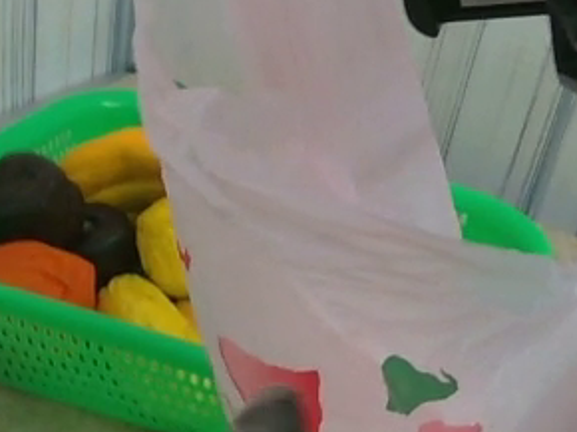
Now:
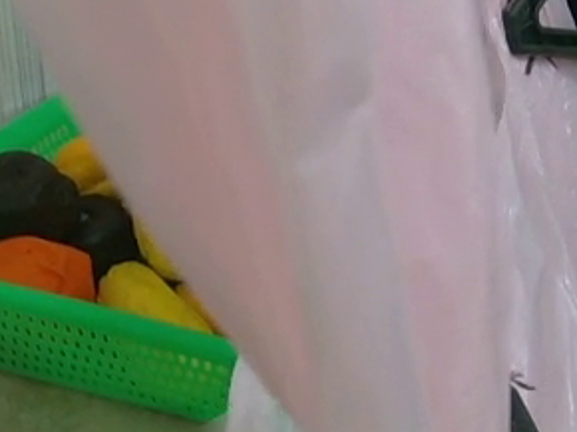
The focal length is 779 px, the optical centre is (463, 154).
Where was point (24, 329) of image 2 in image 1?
[26, 338]
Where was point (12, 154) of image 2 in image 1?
[20, 155]
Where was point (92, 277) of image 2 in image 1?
[94, 288]
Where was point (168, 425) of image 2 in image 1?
out of view
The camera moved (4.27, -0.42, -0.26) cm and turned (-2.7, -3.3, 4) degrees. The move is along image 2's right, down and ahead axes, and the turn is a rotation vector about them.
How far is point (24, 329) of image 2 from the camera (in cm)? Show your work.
Match in image 1: (26, 338)
Lens distortion: small
Without the rotation = (26, 338) rotated by (2.7, 3.3, -4) degrees = (99, 322)
Parallax in x = 99 − 24 = 75 px
Pixels from centre = 99 − 463 = -364 px
Depth = (focal length × move right − pixels from centre × move ahead) ÷ parallax = (779 × 4.27 − (-364) × (-0.26)) ÷ 75 = (3326.33 − 94.64) ÷ 75 = 3231.69 ÷ 75 = 43.1 cm
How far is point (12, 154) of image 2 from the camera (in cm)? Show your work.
Match in image 1: (20, 155)
Lens distortion: small
Without the rotation = (20, 155) rotated by (2.7, 3.3, -4) degrees = (77, 147)
Parallax in x = 77 − 12 = 65 px
Pixels from centre = 77 − 463 = -386 px
Depth = (focal length × move right − pixels from centre × move ahead) ÷ parallax = (779 × 4.27 − (-386) × (-0.26)) ÷ 65 = (3326.33 − 100.36) ÷ 65 = 3225.97 ÷ 65 = 49.6 cm
